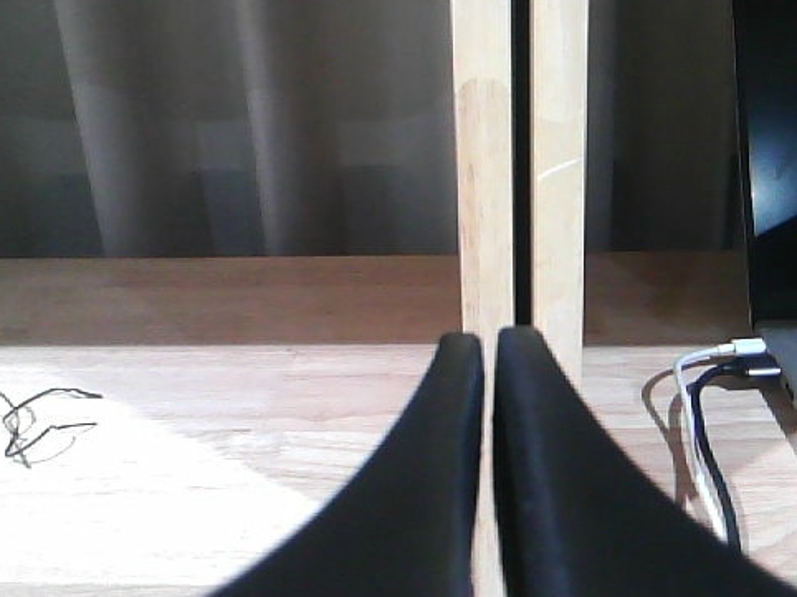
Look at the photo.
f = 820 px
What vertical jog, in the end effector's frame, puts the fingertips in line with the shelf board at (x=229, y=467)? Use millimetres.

203 millimetres down

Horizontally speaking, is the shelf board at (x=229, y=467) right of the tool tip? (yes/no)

no

